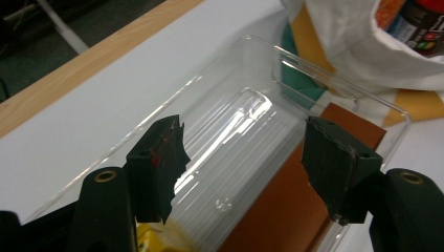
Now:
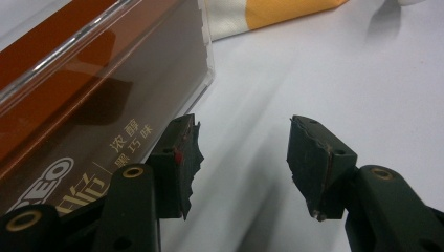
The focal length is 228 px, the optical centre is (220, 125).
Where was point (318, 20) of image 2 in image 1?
[434, 123]
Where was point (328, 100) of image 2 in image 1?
out of view
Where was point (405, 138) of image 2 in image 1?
out of view
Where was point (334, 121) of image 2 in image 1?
out of view
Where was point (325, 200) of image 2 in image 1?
on the gripper
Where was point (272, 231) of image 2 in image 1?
out of view
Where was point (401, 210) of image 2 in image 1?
on the gripper
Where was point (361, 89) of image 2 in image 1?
out of view
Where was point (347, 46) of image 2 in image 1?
out of view
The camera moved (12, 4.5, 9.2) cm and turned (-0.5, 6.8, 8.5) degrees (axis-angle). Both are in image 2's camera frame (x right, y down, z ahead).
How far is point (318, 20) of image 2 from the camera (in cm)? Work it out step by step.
Match in image 1: (434, 123)
Lens distortion: small
With the camera's turn undone = (434, 123) rotated by (0.5, -6.8, -8.5) degrees = (386, 95)
Parallax in y = 95 - 20 = 75 px
Pixels from centre = 95 - 125 = -30 px
Depth = (focal length · move down - pixels from centre · move ahead) / parallax = (228 · 4.5 - (-30) · 9.2) / 75 = (1026 - (-276)) / 75 = 1302 / 75 = 17.4 cm
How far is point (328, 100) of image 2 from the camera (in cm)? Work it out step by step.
Match in image 1: out of view, so can't triangulate
Estimated depth ≈ 13.9 cm
